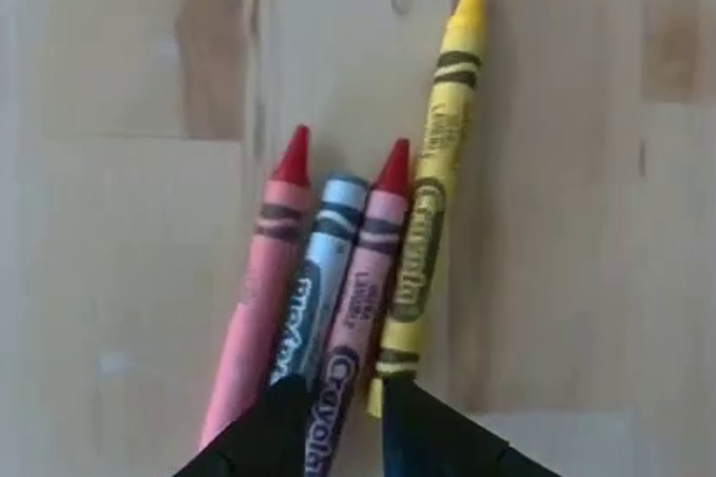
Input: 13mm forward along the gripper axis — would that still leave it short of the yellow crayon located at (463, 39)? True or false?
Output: true
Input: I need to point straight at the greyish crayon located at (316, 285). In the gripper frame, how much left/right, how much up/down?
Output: 0.006m to the left / 0.021m up
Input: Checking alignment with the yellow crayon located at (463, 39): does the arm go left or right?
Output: right
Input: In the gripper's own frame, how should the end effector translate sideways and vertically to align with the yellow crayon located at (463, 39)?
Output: 0.024m to the right / 0.067m up
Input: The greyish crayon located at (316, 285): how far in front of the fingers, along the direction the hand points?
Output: 0.010m
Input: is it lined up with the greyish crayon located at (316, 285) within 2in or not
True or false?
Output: true
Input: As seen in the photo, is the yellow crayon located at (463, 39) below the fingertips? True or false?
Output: false
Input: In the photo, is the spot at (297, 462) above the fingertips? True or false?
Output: false
